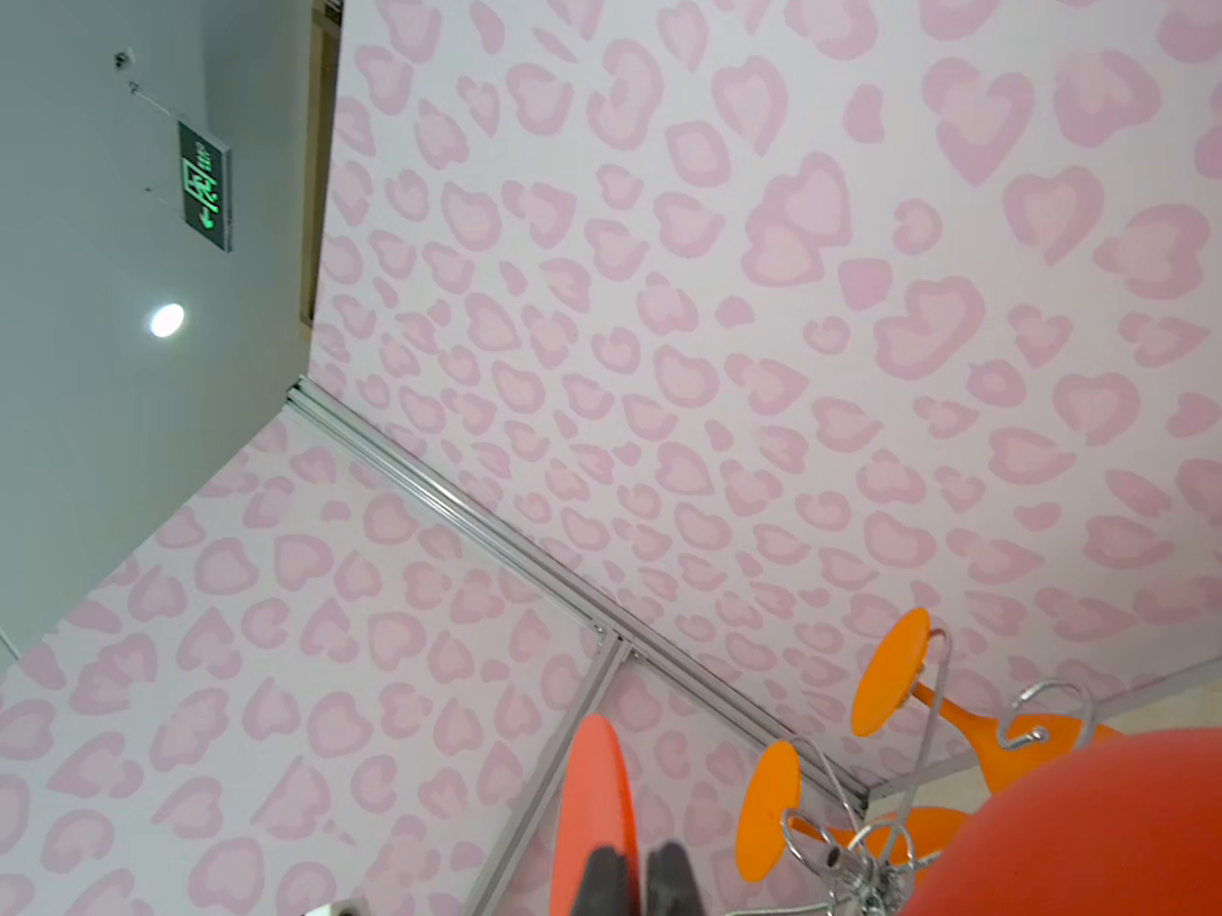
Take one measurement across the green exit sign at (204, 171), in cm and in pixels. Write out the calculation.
True span ≈ 29.8 cm
Endpoints: (203, 135), (208, 239)
Span in pixels = √((208 − 203)² + (239 − 135)²) = 104 px
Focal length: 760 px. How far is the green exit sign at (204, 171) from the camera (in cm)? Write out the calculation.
Distance = focal length × true span / span in pixels = 760 × 29.8 / 104 = 217.8 cm
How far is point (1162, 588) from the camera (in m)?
0.65
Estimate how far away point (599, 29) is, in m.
0.59
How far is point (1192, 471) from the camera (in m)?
0.58
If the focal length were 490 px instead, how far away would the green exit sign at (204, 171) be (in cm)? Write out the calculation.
Distance = focal length × true span / span in pixels = 490 × 29.8 / 104 = 140.4 cm
